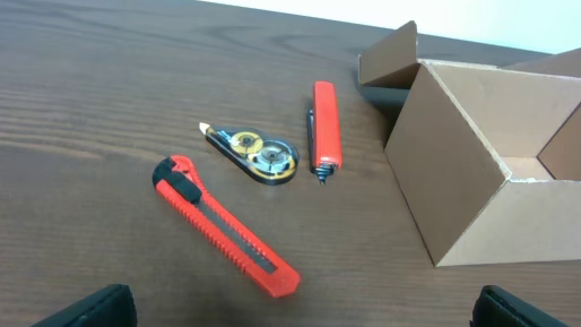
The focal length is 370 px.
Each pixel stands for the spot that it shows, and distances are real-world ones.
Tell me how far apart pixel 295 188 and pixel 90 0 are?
1.336 feet

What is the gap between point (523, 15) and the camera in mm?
609

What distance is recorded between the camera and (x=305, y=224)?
28.7 centimetres

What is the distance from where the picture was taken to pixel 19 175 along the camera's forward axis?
0.912 feet

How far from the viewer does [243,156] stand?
31.6 cm

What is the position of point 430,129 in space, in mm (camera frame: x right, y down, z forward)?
(111, -27, 289)

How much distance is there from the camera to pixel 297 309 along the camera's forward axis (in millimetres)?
235

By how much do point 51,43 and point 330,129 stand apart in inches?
12.89

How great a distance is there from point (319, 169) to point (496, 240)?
0.148m

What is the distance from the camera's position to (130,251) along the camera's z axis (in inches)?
9.73

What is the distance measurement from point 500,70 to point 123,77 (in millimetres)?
364

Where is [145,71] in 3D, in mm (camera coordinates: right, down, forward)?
(-156, -98, 401)

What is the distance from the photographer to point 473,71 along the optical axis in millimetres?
317

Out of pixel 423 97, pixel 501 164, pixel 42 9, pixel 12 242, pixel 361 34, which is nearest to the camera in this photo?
pixel 501 164

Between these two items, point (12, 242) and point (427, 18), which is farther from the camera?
point (427, 18)

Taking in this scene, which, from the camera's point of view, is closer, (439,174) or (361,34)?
(439,174)

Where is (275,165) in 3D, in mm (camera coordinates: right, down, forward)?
(-13, 2, 314)

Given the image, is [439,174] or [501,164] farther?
[439,174]

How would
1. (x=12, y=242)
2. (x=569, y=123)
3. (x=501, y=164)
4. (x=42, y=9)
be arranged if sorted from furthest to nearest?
1. (x=42, y=9)
2. (x=569, y=123)
3. (x=12, y=242)
4. (x=501, y=164)

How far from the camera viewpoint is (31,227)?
248 mm

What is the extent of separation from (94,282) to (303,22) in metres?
0.467

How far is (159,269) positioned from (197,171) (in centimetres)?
9.3

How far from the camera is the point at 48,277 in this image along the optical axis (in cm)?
22.5
